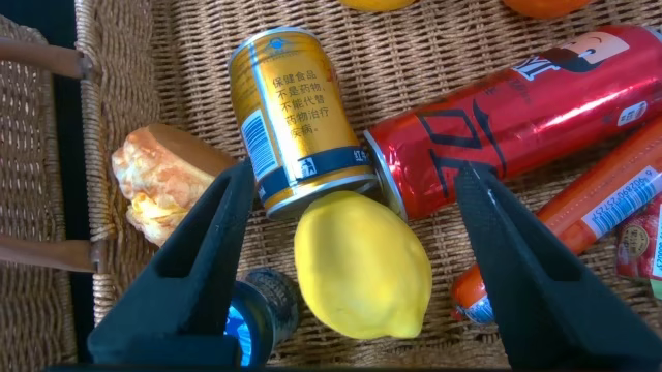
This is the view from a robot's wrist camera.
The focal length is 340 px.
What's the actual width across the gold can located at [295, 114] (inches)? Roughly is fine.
Somewhere near 2 in.
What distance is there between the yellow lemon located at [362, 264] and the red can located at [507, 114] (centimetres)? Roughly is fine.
It's about 11 cm.
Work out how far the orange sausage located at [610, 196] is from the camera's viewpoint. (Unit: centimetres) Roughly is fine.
Roughly 17 cm from the viewpoint.
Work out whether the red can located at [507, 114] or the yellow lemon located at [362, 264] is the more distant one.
The red can lies farther out.
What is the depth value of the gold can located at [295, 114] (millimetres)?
Looks like 176 mm.
